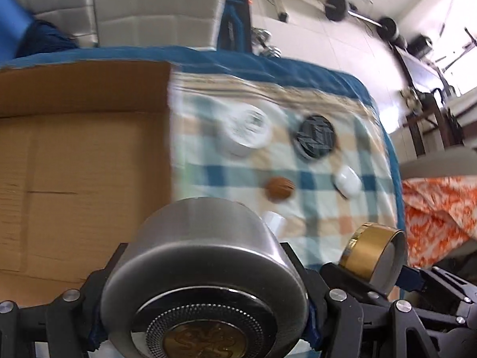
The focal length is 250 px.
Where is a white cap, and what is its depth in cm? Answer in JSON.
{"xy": [244, 128], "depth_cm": 32.5}
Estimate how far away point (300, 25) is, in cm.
151.3
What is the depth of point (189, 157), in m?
0.335
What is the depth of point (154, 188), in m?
0.313
